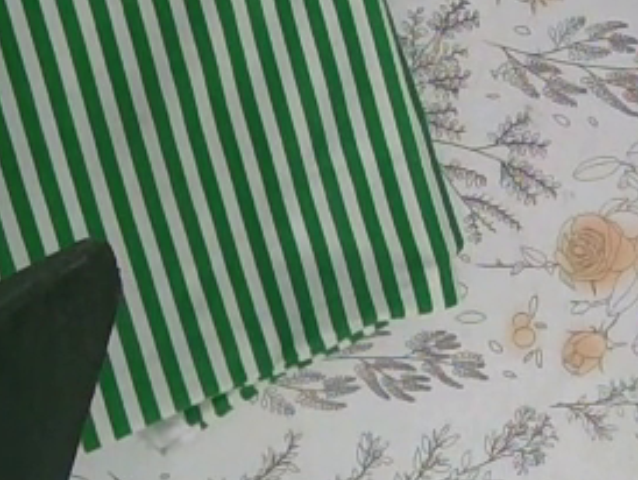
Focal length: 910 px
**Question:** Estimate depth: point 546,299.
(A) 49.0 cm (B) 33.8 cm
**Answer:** (B)

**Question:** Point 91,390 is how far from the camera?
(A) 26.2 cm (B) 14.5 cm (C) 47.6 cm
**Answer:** (B)

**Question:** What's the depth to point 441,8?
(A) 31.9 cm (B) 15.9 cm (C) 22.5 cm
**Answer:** (A)

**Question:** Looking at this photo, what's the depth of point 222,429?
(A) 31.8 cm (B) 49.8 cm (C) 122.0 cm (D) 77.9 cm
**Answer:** (A)

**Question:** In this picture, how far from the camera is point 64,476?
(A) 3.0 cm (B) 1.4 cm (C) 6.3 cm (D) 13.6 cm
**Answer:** (D)

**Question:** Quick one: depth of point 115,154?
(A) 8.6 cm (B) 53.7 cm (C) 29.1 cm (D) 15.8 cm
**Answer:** (C)

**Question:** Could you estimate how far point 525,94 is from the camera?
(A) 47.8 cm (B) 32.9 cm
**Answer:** (B)

